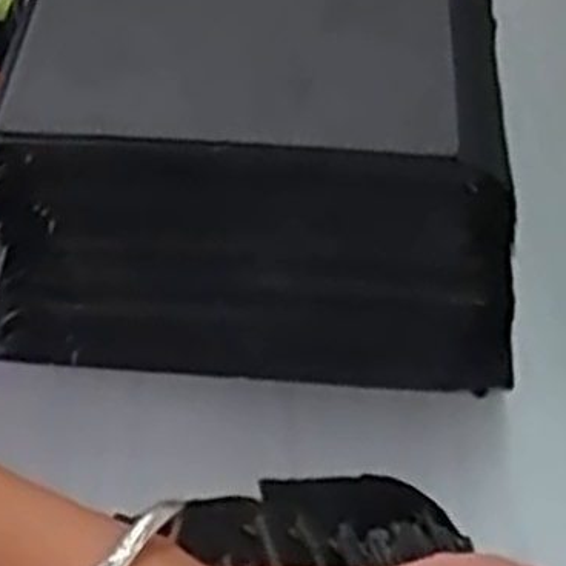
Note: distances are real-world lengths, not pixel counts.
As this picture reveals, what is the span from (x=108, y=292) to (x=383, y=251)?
0.150m

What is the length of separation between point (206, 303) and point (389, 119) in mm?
149

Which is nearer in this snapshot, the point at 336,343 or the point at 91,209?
the point at 91,209

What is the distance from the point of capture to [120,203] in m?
0.569

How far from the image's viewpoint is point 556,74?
89.0 cm

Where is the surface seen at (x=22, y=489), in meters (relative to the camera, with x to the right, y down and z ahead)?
(-0.085, 0.067, 0.382)

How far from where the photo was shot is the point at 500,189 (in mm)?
552

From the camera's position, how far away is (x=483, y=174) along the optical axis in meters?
0.549

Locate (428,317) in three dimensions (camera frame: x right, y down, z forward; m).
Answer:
(0.078, 0.018, 0.626)

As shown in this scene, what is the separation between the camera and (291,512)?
0.440 m

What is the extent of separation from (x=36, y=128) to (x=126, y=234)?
0.077 m

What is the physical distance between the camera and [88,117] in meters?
0.535

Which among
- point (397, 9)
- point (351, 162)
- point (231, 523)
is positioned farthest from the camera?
point (397, 9)

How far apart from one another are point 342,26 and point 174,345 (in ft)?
0.655

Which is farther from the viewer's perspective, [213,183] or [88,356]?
[88,356]

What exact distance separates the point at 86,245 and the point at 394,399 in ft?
0.635

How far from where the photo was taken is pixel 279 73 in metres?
0.563

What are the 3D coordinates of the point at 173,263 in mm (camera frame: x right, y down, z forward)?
(-58, -10, 604)

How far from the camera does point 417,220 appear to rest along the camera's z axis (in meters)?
0.573

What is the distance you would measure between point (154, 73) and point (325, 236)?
0.119 metres

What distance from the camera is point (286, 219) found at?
576 mm

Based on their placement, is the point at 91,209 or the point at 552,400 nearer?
the point at 91,209

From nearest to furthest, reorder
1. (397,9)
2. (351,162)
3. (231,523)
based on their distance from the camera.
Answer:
1. (231,523)
2. (351,162)
3. (397,9)
